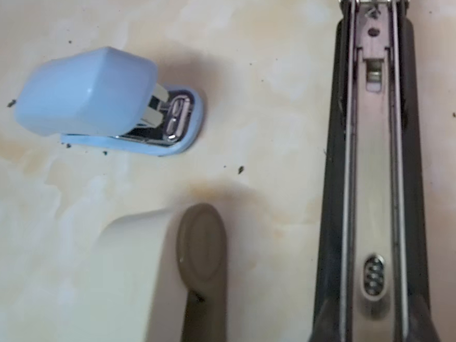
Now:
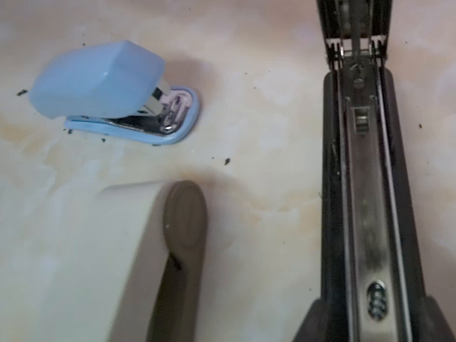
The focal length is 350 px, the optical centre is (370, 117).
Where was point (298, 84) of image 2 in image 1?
[310, 73]
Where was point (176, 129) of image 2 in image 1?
[180, 137]
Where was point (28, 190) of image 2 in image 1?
[35, 213]
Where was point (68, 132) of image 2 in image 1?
[67, 146]
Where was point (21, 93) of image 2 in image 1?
[11, 104]
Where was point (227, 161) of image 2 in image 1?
[241, 170]
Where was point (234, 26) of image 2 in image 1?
[232, 7]
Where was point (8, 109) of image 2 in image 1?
[1, 123]
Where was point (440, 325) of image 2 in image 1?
on the gripper
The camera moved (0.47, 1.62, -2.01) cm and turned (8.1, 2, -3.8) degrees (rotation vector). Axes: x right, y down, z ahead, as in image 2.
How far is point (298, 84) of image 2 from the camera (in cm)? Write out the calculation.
In image 1: (310, 73)
Lens distortion: small
With the camera's turn undone = (310, 73) rotated by (-8.1, -2, 3.8) degrees = (299, 118)
Parallax in y = 118 - 84 = 34 px
Pixels from centre = 118 - 117 = 1 px
Depth = (focal length * move down - pixels from centre * move ahead) / parallax = (350 * 1.62 - 1 * (-2.01)) / 34 = (567 - (-2.01)) / 34 = 569.01 / 34 = 16.7 cm
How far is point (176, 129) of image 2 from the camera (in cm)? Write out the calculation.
In image 1: (180, 137)
Lens distortion: small
With the camera's turn undone = (180, 137) rotated by (-8.1, -2, 3.8) degrees = (158, 175)
Parallax in y = 175 - 129 = 46 px
Pixels from centre = 175 - 117 = 58 px
Depth = (focal length * move down - pixels from centre * move ahead) / parallax = (350 * 1.62 - 58 * (-2.01)) / 46 = (567 - (-116.58)) / 46 = 683.58 / 46 = 14.9 cm
